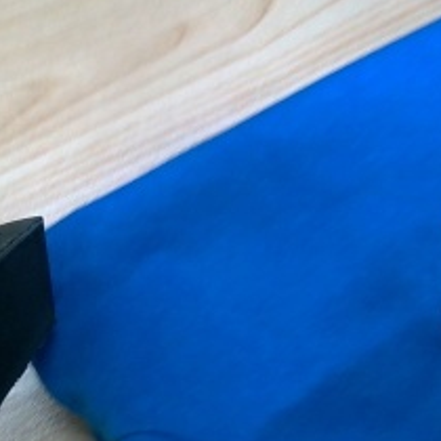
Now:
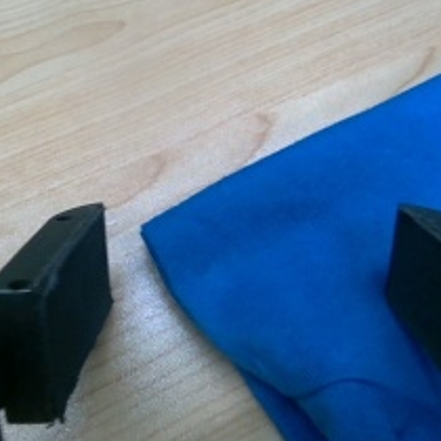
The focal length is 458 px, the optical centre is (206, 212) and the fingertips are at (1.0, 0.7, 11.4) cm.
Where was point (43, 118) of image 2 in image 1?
[81, 2]
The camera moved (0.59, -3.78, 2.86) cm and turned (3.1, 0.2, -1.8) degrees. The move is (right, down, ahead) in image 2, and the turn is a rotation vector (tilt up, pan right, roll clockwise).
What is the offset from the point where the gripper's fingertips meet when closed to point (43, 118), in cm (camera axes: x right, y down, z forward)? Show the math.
Same point in image 1: (81, 2)
Lens distortion: small
Without the rotation = (81, 2) rotated by (-3.1, -0.2, 1.8) degrees = (88, 27)
Parallax in y = 27 - 118 = -91 px
Pixels from centre = 27 - 212 = -185 px
Depth = (focal length × move down - pixels from centre × move ahead) / parallax = (458 × (-3.78) - (-185) × 2.86) / (-91) = (-1731.24 - (-529.1)) / (-91) = -1202.14 / (-91) = 13.2 cm
Right of the camera = (x - centre x) × depth / focal length = (43 - 206) × 13.2 / 458 = -4.7 cm
Down from the camera = (y - centre y) × depth / focal length = (118 - 212) × 13.2 / 458 = -2.7 cm
From the fingertips = (right, down, depth) - fingertips = (-4.7, -2.7, 13.2) - (1.0, 0.7, 11.4) = (-5.7, -3.4, 1.8) cm
Would the fingertips close on that exact spot? no
